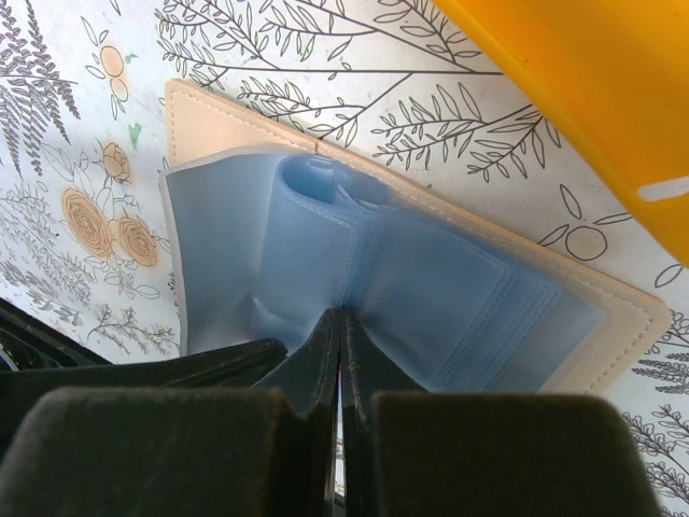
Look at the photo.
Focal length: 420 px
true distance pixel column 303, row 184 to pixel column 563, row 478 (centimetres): 10.7
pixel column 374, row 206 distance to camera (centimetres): 11.8
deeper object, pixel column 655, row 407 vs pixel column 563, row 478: pixel column 655, row 407
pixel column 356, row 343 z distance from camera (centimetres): 10.8
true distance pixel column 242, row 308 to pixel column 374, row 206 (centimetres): 7.6
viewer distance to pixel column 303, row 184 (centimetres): 12.5
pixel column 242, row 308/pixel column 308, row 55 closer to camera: pixel column 308, row 55
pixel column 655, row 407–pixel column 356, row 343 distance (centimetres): 8.4
